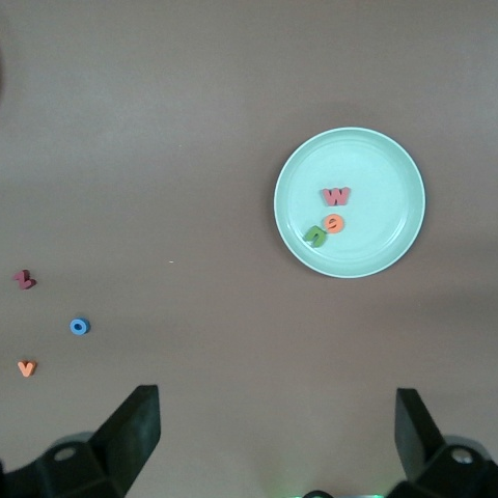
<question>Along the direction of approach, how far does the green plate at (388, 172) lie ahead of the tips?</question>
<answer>about 388 millimeters</answer>
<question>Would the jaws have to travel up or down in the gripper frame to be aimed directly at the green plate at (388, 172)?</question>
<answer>up</answer>
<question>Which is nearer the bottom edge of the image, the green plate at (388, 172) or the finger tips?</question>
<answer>the finger tips</answer>
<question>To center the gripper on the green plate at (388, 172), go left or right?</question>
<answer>right</answer>
